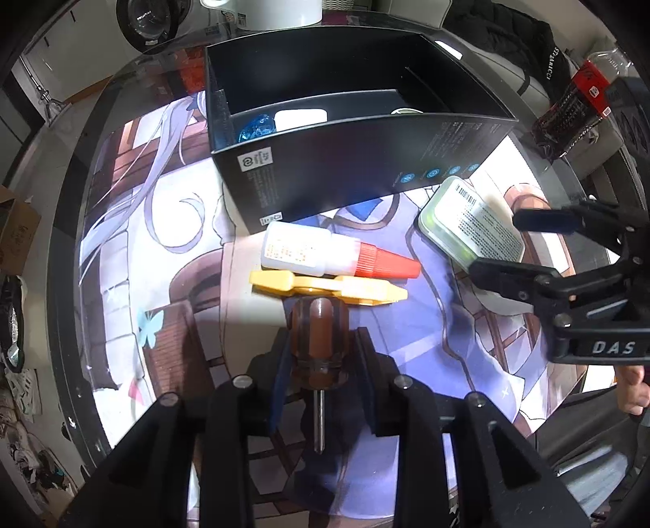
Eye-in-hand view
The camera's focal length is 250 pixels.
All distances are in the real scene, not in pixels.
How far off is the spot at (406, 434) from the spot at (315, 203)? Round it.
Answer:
About 12cm, straight-line.
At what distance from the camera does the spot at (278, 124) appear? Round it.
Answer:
The depth is 16cm.
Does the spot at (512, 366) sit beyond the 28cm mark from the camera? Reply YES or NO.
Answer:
NO
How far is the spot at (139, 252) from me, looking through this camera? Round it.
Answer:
I'd estimate 14cm.
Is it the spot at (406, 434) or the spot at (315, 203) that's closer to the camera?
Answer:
the spot at (406, 434)
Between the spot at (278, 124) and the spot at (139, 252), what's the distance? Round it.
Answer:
Around 13cm, point to point.
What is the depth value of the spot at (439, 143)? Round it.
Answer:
Somewhere near 11cm.
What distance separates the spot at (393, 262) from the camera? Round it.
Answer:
The depth is 13cm.
